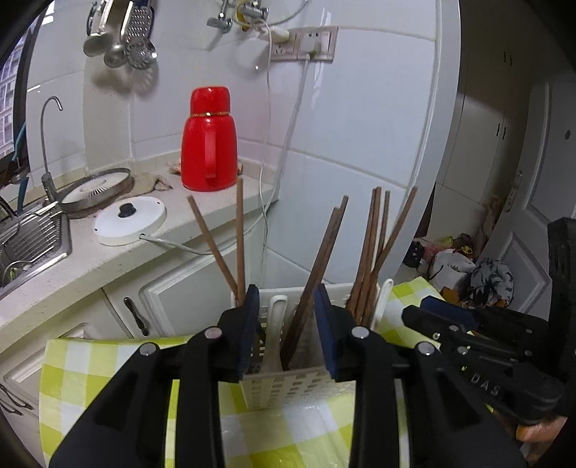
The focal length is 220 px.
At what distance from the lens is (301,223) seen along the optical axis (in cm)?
55.6

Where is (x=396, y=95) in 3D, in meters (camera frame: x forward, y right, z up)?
(0.303, 0.196, 0.252)

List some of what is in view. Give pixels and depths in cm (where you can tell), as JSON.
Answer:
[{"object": "green-checked tablecloth", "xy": [90, 367]}, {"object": "trailing white cord", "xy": [174, 244]}, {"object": "red thermos jug", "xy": [209, 144], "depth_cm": 39.1}, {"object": "white perforated utensil holder", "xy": [295, 389], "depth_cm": 16.4}, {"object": "white spoon", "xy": [274, 335], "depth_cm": 19.2}, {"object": "sink", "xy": [29, 238]}]

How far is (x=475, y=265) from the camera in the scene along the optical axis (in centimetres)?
121.0

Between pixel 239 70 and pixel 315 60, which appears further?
pixel 239 70

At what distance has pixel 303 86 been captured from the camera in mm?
399

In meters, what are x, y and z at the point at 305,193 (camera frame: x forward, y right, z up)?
(0.512, 0.044, 0.102)

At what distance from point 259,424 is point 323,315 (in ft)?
0.722

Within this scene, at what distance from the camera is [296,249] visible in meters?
0.602

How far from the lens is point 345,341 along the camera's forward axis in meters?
0.075

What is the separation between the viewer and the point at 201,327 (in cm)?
55.6

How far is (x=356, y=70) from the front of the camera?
0.320m

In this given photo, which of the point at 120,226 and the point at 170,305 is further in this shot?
the point at 170,305

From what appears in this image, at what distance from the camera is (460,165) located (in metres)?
1.486

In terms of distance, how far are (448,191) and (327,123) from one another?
1.914 meters

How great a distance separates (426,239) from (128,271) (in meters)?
2.394

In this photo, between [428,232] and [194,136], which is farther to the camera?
[428,232]

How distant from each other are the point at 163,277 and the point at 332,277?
0.407m
